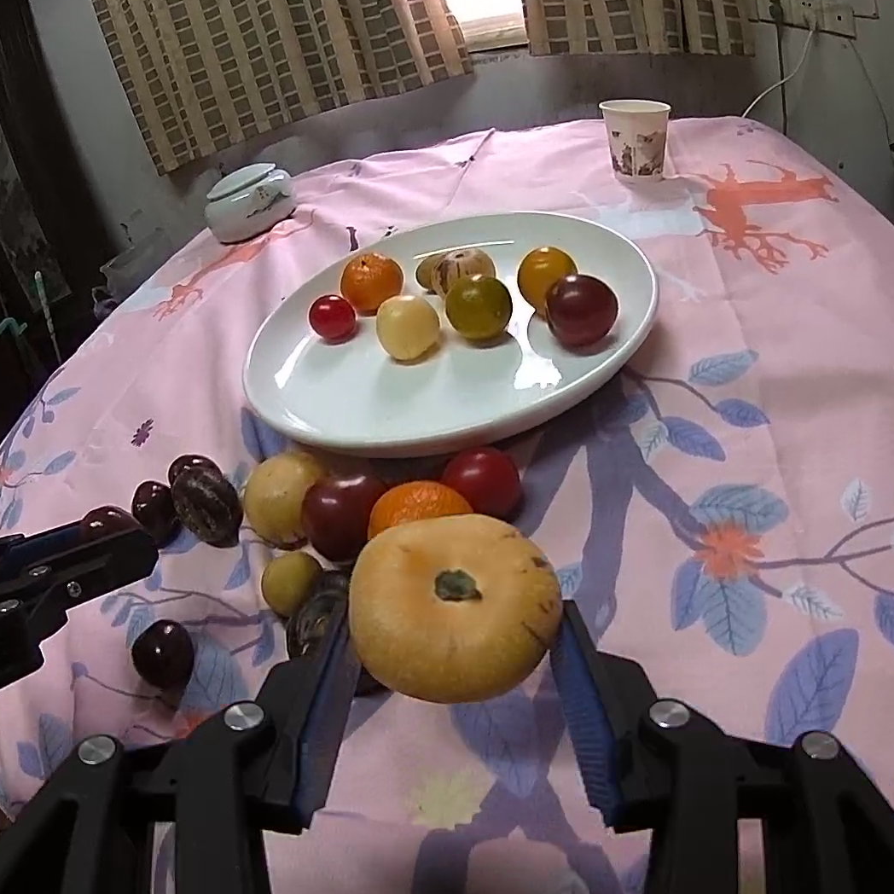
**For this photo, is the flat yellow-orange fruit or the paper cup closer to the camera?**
The flat yellow-orange fruit

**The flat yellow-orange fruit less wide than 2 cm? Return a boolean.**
False

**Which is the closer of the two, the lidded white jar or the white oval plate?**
The white oval plate

